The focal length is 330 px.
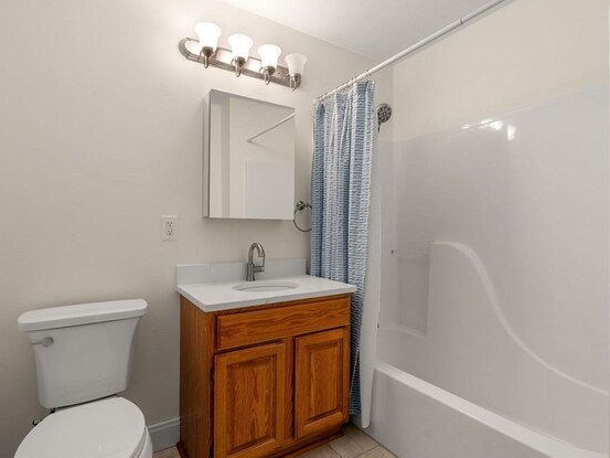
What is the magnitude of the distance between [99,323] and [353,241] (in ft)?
4.13

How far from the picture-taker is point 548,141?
1.84m

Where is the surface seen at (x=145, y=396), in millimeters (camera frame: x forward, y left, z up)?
(1678, 824, -861)

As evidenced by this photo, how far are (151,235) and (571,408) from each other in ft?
7.34

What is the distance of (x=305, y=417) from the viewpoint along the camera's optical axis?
1609 mm

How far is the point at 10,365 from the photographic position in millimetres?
1370

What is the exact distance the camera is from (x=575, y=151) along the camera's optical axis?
5.75ft

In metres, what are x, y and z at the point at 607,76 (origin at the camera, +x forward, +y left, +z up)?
(1.69, -1.49, 0.75)

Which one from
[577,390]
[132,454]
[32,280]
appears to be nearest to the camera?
[132,454]

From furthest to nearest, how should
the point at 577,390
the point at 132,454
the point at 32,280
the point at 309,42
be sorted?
the point at 309,42 → the point at 577,390 → the point at 32,280 → the point at 132,454

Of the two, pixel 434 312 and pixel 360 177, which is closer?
pixel 360 177

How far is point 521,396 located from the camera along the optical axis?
1.83m

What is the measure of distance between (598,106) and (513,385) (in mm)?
1493

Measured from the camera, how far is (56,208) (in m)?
1.45

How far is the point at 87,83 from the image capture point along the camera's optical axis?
1514 mm

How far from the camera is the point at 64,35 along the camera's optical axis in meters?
1.46

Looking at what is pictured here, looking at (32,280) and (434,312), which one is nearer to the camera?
(32,280)

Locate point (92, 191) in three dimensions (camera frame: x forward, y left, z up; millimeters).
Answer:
(1530, 1010, 178)

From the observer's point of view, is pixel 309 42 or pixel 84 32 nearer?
pixel 84 32

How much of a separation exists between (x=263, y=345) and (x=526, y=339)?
4.81ft

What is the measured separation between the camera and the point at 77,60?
149cm

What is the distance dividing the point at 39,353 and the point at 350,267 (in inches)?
57.2

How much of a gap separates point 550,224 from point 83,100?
245cm
